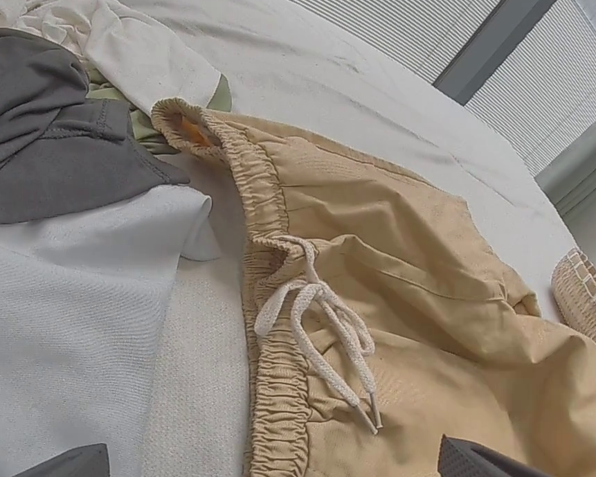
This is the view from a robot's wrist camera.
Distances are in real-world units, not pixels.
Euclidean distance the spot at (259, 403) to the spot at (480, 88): 153.6 centimetres
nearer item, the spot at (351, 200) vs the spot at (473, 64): the spot at (351, 200)
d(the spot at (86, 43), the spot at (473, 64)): 144.1 centimetres
